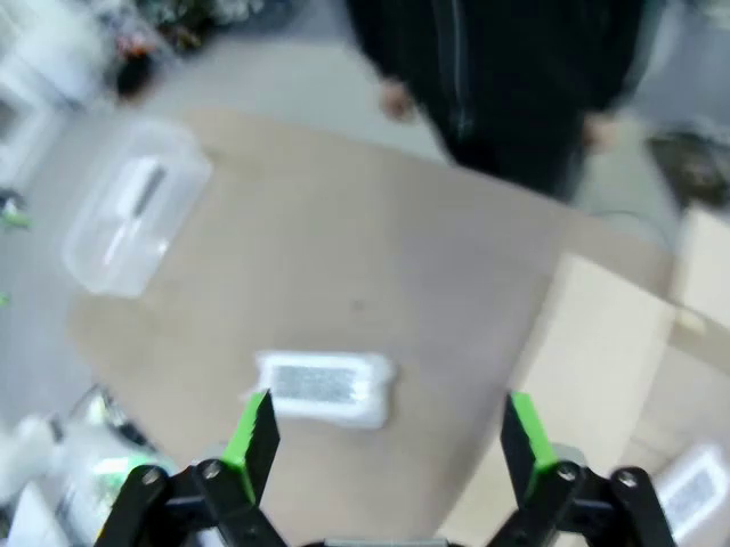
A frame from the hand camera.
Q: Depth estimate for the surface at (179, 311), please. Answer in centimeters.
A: The depth is 63.6cm.
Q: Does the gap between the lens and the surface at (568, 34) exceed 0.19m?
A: Yes
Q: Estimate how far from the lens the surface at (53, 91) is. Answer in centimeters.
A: The depth is 254.2cm.
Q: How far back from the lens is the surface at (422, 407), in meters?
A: 0.476m from the camera.
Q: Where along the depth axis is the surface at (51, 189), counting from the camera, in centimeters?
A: The camera is 260.6cm from the surface at (51, 189).
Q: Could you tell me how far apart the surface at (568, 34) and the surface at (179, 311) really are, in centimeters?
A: About 70.8cm.
